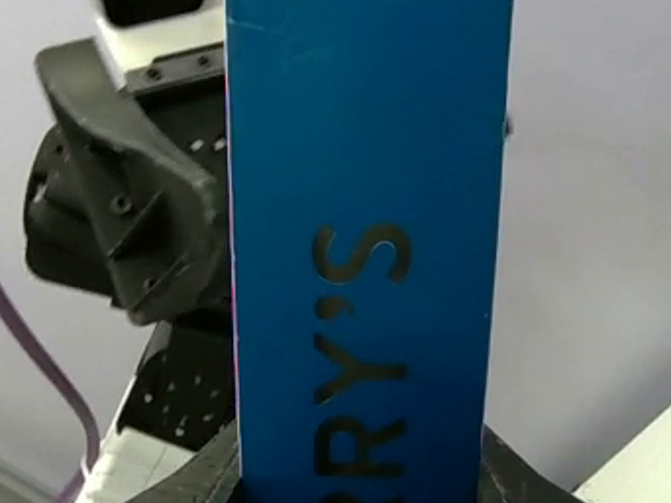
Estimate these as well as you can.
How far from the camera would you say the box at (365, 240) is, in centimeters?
9.6 cm.
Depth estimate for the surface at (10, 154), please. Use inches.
25.9 in.
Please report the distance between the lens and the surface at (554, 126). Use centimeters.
69.5 cm.
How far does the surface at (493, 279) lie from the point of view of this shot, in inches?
3.8 in.
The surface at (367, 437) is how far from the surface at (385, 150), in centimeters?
3.8 cm.
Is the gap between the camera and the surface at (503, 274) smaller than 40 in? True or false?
True.
